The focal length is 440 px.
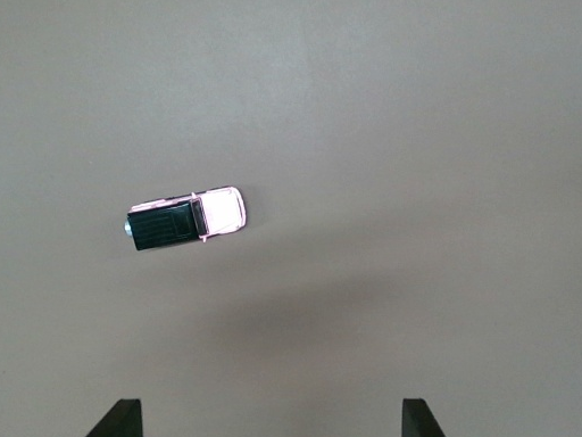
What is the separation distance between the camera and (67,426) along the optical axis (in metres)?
0.567

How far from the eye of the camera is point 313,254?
536 mm

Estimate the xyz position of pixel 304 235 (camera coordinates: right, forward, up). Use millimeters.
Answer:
(16, 532, -20)

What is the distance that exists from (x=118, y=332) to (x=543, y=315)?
1.784 ft

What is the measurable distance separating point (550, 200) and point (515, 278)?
104 mm

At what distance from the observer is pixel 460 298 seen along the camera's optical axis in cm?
54.9

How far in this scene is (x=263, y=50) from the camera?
498 millimetres

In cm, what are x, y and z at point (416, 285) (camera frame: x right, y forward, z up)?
(15.7, 54.5, -8.3)

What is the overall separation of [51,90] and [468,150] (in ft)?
1.580

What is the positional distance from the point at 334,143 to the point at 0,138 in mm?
380

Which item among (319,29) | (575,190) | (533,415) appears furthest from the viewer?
(533,415)

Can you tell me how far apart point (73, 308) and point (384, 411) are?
421 mm

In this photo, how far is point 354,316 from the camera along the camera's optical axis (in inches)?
21.65

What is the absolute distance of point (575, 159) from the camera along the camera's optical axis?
52.3cm

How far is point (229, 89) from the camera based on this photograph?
504mm

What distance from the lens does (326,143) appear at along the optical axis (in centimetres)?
51.5

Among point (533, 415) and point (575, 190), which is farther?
point (533, 415)

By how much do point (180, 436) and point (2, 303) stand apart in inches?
10.98

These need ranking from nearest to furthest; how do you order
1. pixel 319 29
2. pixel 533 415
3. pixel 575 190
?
pixel 319 29 → pixel 575 190 → pixel 533 415

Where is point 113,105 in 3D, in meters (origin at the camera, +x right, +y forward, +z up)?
(-0.200, 0.504, 0.127)

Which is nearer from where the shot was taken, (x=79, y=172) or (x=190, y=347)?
(x=79, y=172)

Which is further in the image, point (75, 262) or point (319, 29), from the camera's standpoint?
point (75, 262)

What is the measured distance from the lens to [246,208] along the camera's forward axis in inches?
20.71
